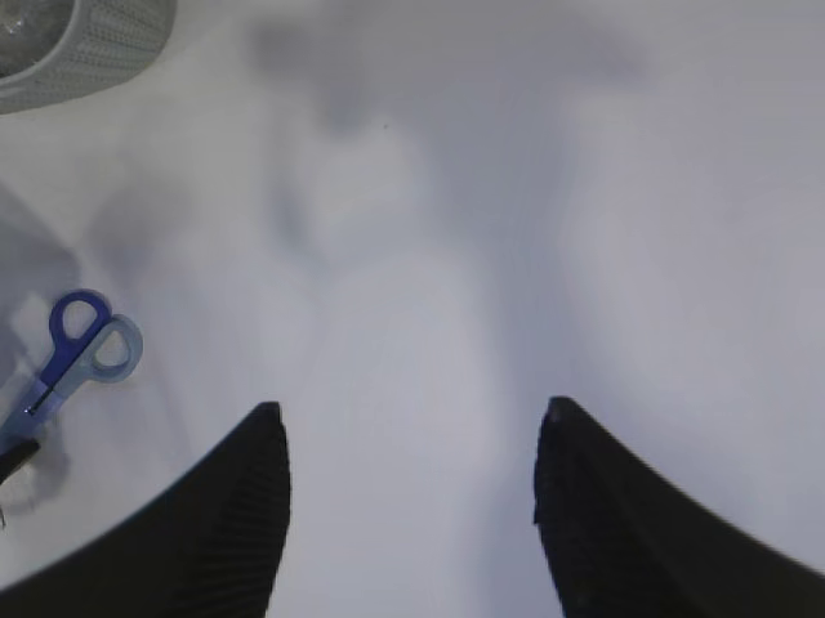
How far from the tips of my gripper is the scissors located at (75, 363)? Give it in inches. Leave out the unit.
10.7

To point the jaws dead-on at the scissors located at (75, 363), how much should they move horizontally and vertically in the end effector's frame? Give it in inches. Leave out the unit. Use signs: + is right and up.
[-6.7, -3.9]

